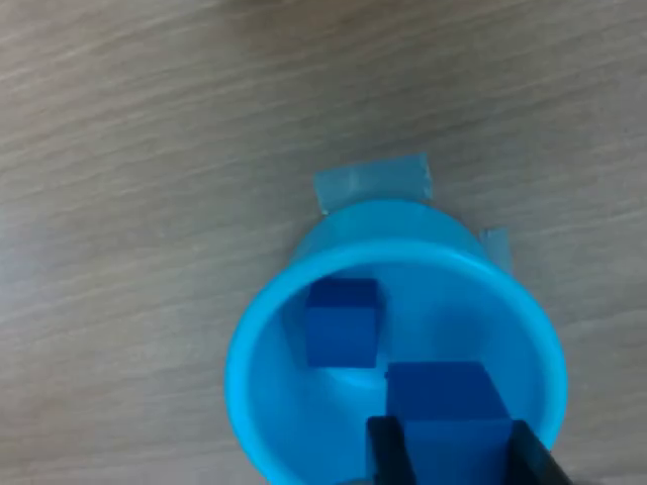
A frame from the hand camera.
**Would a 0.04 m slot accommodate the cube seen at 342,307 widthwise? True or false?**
True.

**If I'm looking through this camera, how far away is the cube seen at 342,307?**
It's roughly 0.221 m from the lens.

